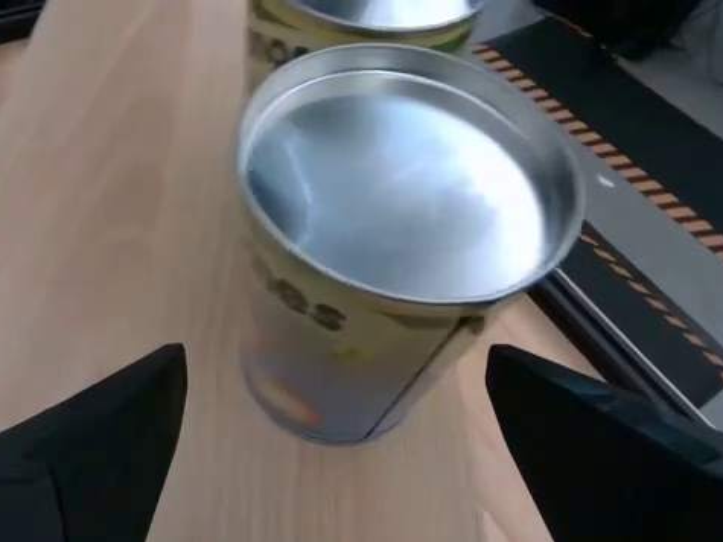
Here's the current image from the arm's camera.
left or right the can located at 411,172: Right
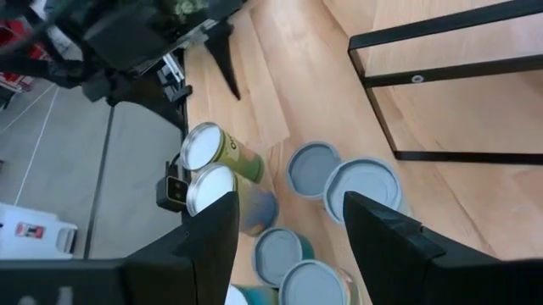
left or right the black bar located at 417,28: Right
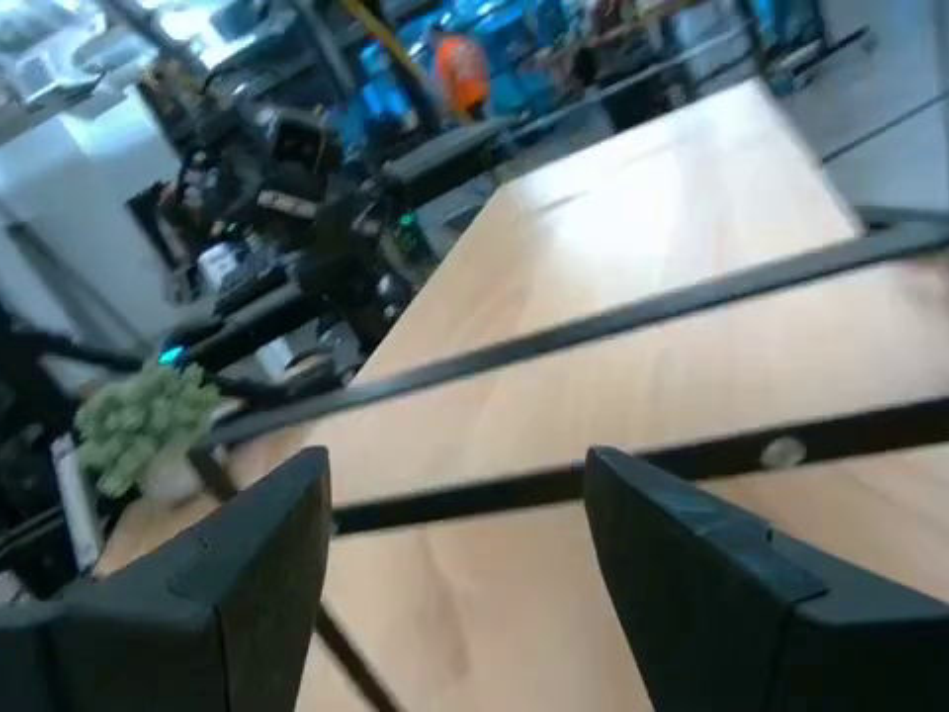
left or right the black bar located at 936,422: Right
